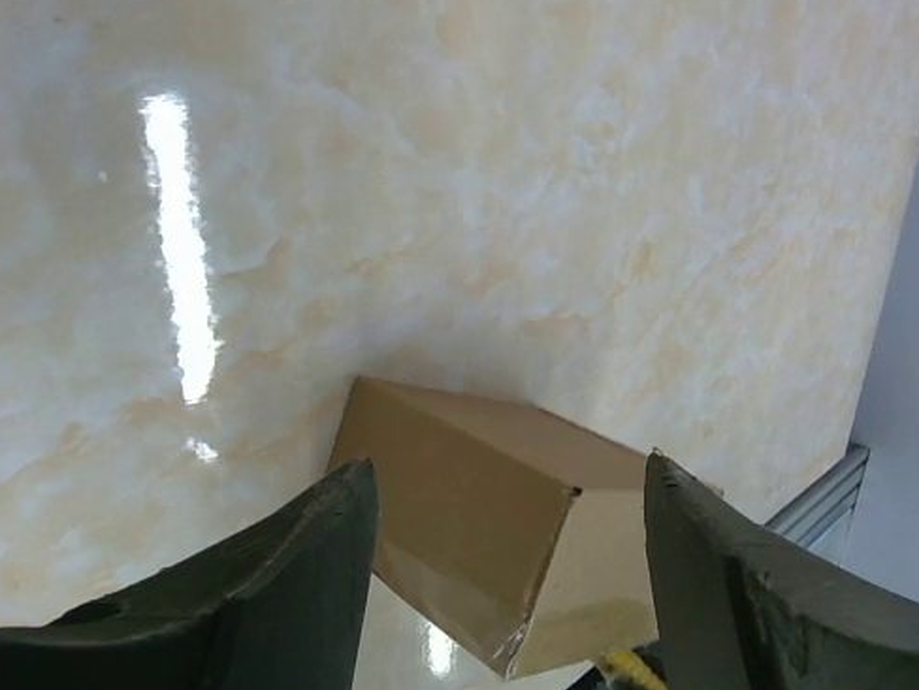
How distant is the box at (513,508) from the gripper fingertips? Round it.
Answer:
I'd put it at 3 inches.
